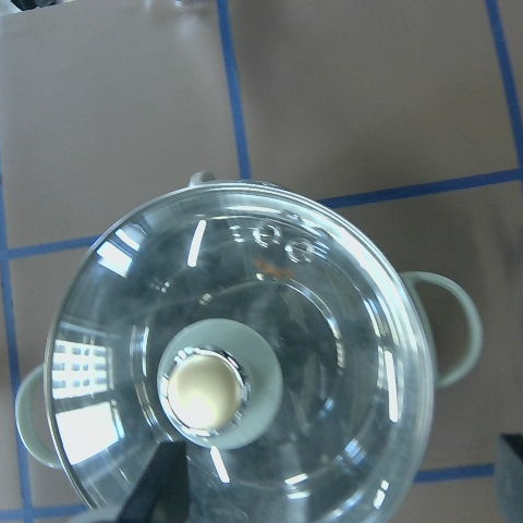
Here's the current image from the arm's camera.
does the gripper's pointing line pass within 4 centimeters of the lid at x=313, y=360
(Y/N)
Y

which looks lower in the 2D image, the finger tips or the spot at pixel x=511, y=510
the spot at pixel x=511, y=510

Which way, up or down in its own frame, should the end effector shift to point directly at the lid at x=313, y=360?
down

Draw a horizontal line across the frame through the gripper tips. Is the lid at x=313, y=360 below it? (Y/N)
N

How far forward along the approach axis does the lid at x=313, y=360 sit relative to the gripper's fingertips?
~17.6 centimeters

